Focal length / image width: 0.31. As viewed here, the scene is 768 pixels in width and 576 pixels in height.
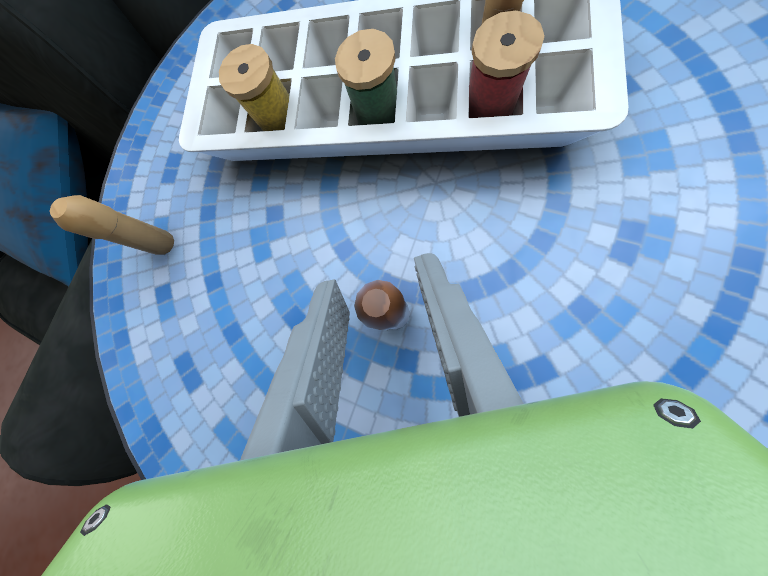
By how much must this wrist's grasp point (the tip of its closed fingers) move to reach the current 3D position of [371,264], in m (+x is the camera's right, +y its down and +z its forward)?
(-0.006, -0.009, 0.033)

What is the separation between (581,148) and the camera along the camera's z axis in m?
0.169

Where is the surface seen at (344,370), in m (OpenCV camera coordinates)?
(-0.025, 0.052, 0.171)

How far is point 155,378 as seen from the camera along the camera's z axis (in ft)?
0.629

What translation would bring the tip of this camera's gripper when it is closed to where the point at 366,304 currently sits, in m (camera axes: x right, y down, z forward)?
(-0.005, 0.014, -0.034)

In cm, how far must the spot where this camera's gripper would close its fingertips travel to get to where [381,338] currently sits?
4.6

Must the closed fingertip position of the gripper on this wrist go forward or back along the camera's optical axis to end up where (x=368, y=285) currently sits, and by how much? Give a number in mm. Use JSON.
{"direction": "back", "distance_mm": 29}

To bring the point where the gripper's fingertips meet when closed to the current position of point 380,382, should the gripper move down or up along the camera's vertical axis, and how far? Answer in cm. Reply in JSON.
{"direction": "down", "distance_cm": 6.5}

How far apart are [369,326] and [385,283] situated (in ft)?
0.065

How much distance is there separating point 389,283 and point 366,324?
2.0 centimetres

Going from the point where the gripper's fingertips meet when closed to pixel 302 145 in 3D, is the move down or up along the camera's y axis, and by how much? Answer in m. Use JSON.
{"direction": "up", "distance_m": 0.081}

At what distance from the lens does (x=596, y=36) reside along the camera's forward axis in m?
0.146

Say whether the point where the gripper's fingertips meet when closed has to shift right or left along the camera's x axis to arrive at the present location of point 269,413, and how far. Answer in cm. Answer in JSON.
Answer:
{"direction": "left", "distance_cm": 2.8}

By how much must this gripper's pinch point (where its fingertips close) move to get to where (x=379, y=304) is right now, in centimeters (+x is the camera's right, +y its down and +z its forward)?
(0.1, 1.4, -3.5)

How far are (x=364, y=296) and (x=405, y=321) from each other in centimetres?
5.1

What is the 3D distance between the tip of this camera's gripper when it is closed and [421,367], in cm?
6.3

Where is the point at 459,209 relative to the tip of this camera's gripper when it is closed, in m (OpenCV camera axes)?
(0.052, -0.044, 0.029)

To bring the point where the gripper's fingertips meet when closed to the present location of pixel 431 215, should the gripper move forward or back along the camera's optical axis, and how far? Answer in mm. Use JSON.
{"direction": "forward", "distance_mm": 32}

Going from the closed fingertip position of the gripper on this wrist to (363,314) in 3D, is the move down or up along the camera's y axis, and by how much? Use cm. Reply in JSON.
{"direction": "down", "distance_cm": 1.8}

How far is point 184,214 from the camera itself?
21.1 centimetres
